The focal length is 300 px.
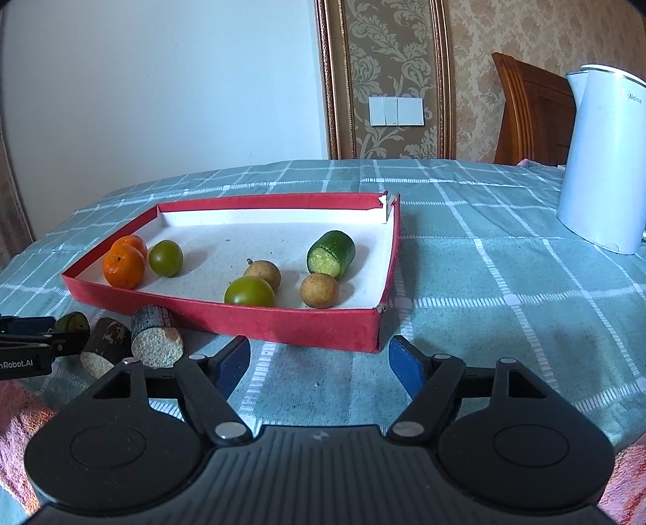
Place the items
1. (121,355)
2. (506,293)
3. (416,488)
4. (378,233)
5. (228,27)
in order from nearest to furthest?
(416,488)
(121,355)
(506,293)
(378,233)
(228,27)

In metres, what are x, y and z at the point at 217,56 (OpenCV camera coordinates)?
(-0.307, -0.630, 0.693)

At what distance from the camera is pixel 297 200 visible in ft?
1.079

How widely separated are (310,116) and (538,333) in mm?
859

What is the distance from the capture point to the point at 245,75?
74.0cm

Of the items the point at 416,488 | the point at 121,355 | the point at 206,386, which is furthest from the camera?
the point at 121,355

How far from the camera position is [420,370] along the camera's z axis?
0.095 metres

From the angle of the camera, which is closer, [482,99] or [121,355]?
[121,355]

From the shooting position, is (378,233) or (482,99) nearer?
(378,233)

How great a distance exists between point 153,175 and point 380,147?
2.380ft

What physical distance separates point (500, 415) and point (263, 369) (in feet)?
0.460

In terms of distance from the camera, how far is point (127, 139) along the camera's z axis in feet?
2.503

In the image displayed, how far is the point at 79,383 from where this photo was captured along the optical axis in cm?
15.3

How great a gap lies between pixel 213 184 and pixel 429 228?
16.78 inches

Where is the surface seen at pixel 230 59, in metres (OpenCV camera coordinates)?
(-0.266, -0.619, 0.706)

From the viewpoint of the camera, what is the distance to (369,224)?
317 millimetres

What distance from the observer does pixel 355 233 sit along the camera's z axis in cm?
30.2

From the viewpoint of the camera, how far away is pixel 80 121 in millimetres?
686

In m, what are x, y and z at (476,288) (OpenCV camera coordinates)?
(0.123, 0.016, 0.216)

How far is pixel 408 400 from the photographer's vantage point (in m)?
0.144

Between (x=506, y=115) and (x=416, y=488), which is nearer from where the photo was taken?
(x=416, y=488)

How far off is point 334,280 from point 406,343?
0.304ft

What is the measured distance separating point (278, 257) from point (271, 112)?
2.329 ft
